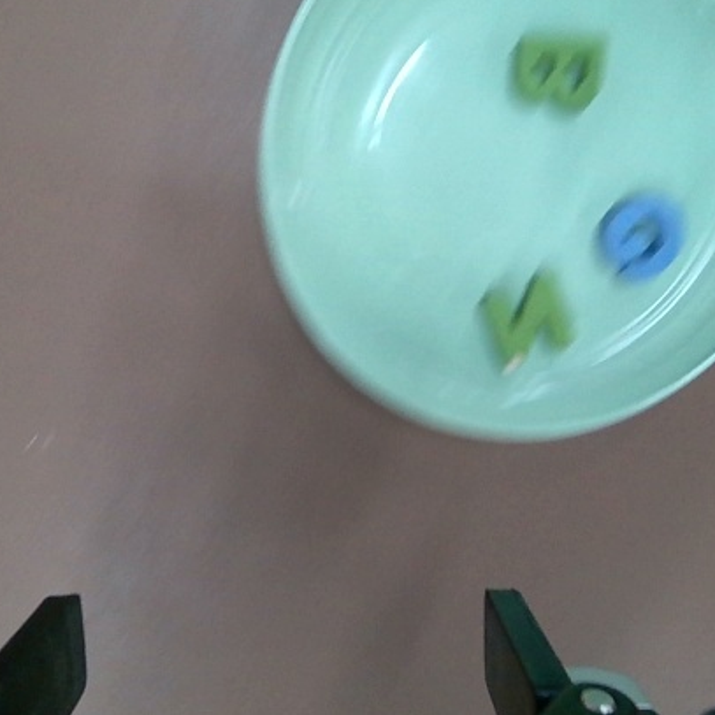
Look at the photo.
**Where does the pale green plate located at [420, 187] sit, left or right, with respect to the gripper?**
Easy: right.

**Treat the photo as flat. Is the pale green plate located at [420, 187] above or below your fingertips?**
The pale green plate located at [420, 187] appears above the fingertips in the photo.

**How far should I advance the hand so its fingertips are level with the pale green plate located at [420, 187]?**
Around 0.11m forward.

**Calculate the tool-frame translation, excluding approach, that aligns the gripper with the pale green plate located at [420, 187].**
Move 0.05m right and 0.11m up.

